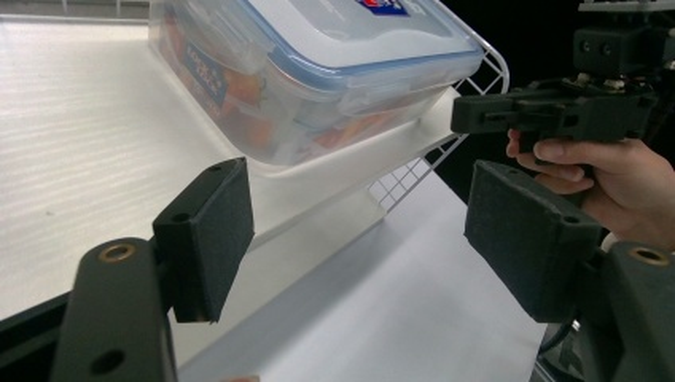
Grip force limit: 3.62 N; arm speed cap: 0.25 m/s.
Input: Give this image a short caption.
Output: Gripper near a shelved food container
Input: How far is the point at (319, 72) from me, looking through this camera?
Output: 131 millimeters
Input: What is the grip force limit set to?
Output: The grip force limit is set to 3.62 N.
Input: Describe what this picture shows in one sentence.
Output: A gripper's two dark jaws are open in front of a white-lined shelf holding a clear plastic container, while a hand on the right holds another black device.
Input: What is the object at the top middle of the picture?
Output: It is a clear plastic food container with a blue-edged lid.
